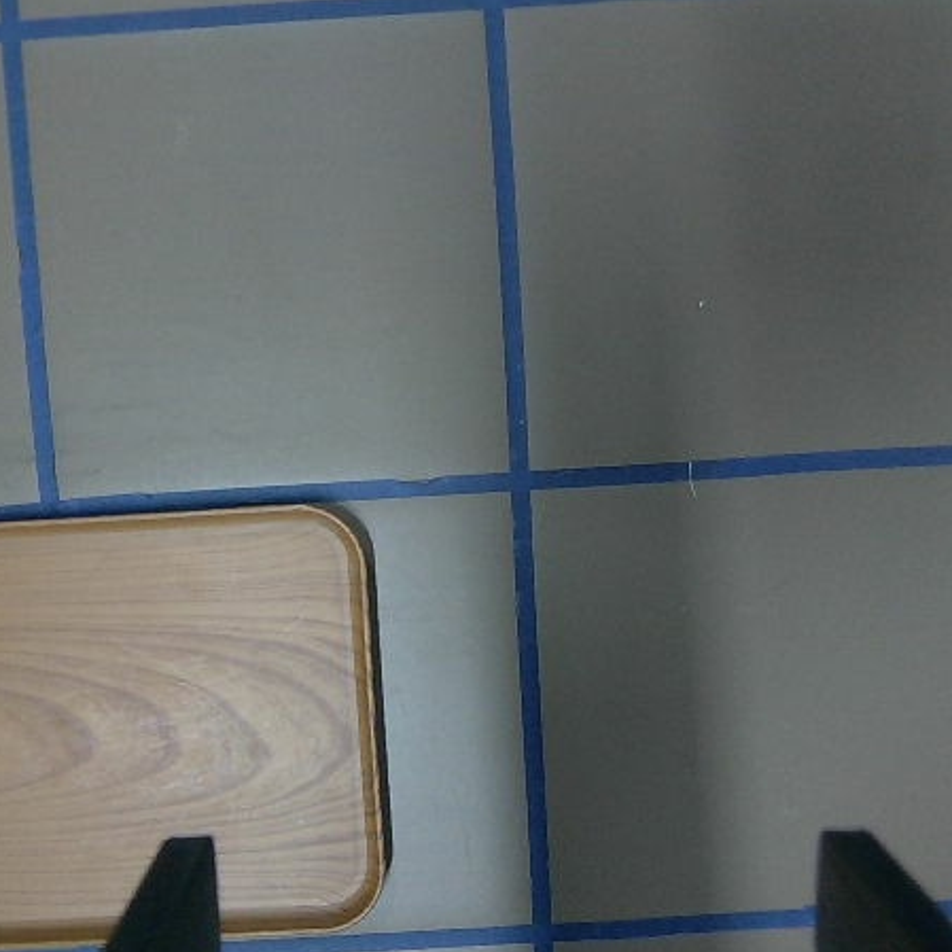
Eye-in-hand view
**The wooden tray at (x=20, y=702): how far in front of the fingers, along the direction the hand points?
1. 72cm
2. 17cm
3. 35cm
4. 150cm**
3

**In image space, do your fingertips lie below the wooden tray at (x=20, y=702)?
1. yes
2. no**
1

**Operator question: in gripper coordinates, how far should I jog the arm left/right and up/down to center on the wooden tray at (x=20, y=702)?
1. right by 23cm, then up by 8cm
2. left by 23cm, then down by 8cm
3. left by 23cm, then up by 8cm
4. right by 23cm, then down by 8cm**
2

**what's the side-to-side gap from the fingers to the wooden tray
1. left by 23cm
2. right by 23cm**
1

